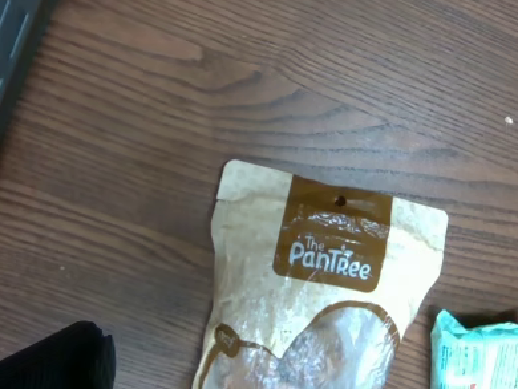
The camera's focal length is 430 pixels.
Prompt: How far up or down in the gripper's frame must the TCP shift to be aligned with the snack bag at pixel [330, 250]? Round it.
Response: Shift 3 inches down.

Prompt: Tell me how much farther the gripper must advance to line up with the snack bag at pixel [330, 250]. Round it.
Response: Around 6 inches forward.

